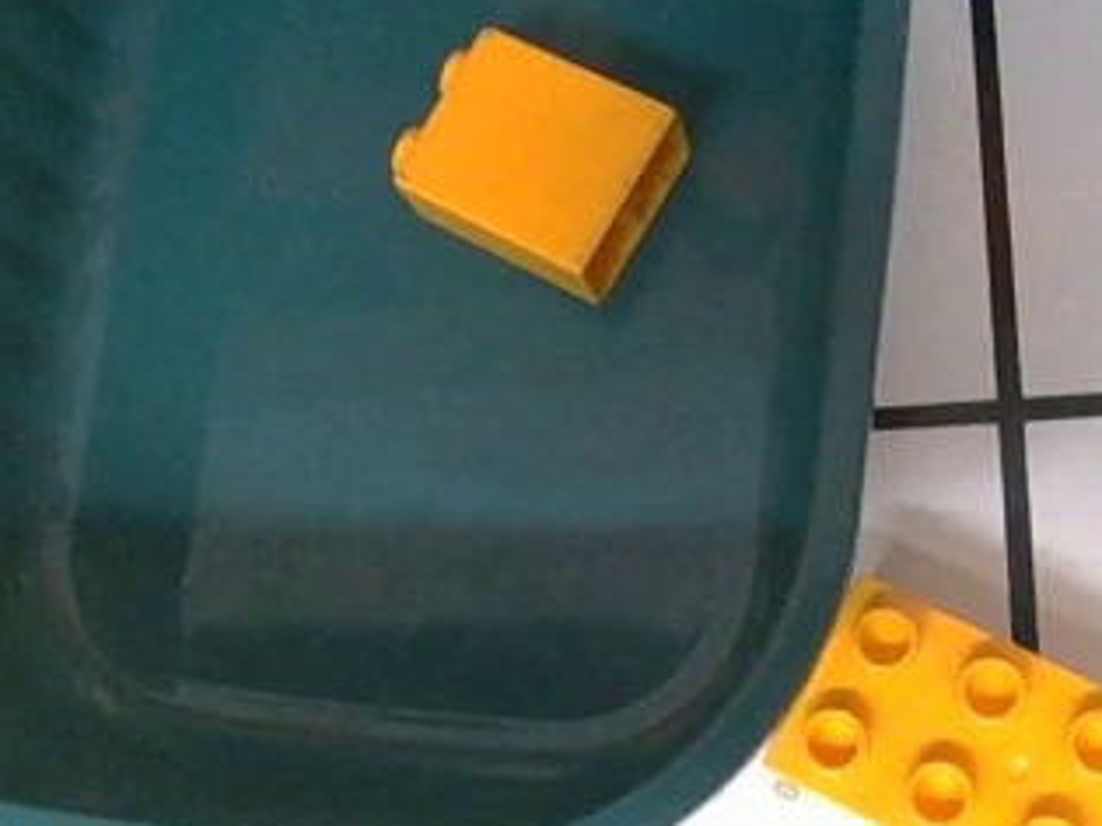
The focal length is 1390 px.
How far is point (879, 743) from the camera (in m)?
0.20
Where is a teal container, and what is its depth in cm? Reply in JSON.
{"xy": [169, 512], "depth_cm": 24.7}
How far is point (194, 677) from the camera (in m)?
0.24
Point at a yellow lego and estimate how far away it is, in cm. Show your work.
Location: (540, 162)
Edge pixels: (436, 106), (651, 216)
Apparent span = √((651 - 436)² + (216 - 106)²) = 242 px
Real span ≈ 4.1 cm
Distance from the camera = focal length · real span / apparent span = 1390 · 4.1 / 242 = 23.5 cm
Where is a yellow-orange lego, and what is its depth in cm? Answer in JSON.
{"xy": [960, 740], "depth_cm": 19.3}
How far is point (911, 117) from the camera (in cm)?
23.2
